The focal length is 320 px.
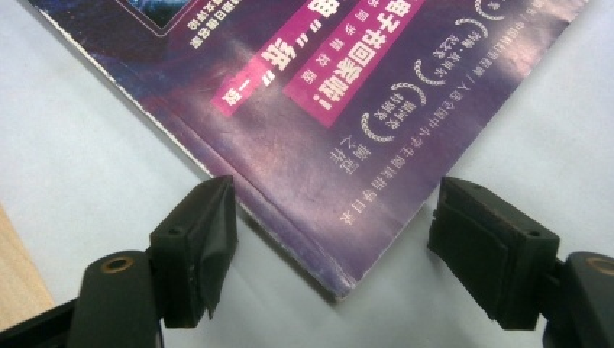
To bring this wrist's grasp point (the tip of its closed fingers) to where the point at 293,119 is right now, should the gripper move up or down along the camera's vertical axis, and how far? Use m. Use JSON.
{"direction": "up", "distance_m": 0.027}

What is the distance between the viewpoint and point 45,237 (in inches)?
4.21

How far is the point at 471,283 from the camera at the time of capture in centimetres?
7.5

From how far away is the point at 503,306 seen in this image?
2.61 inches

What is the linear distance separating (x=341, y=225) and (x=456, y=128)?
0.191 ft

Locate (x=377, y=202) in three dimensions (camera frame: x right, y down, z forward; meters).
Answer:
(0.025, 0.010, 0.110)

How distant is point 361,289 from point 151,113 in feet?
0.327

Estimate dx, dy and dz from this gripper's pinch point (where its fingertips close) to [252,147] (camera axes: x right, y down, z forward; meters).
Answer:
(-0.028, -0.016, 0.003)

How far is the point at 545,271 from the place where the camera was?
0.205 ft

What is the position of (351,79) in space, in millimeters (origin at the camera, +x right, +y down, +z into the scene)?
(17, -37, 122)

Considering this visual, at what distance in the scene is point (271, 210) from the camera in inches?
4.30

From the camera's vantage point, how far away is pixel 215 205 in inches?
2.96

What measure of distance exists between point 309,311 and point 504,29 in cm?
13.7

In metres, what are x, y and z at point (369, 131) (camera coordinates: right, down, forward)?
(0.023, -0.016, 0.116)

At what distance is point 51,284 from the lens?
0.334 ft

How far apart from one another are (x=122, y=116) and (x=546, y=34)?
7.05 inches

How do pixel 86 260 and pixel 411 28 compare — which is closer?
pixel 86 260

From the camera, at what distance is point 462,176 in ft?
0.379

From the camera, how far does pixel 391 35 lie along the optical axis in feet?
0.420

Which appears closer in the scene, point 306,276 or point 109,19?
point 306,276

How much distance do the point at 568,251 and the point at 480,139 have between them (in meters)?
0.048

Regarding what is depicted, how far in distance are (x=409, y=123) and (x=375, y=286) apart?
60 mm

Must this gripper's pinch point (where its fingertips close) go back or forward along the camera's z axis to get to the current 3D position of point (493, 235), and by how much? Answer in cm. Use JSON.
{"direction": "back", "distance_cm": 4.4}

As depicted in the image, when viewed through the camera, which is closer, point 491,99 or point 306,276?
point 306,276

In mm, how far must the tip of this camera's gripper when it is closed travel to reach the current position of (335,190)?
3
